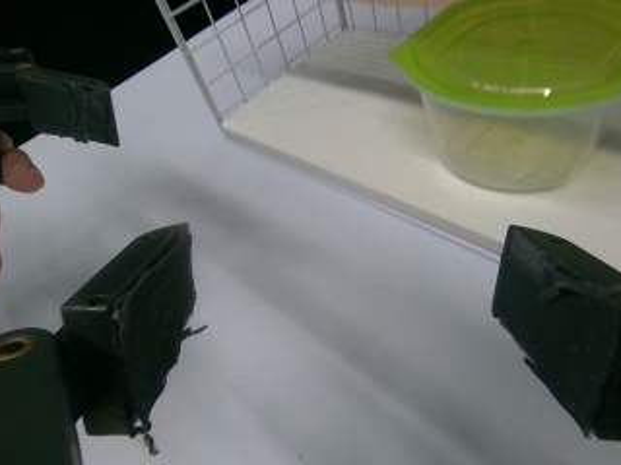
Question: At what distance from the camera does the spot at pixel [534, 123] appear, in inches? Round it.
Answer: 7 inches

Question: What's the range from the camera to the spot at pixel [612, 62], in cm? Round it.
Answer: 17 centimeters

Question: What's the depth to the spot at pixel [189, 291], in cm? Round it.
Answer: 8 centimeters

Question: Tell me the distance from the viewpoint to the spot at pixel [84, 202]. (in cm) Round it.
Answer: 32 centimeters

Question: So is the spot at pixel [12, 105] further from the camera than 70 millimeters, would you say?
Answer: yep

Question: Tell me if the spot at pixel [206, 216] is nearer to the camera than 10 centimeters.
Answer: nope

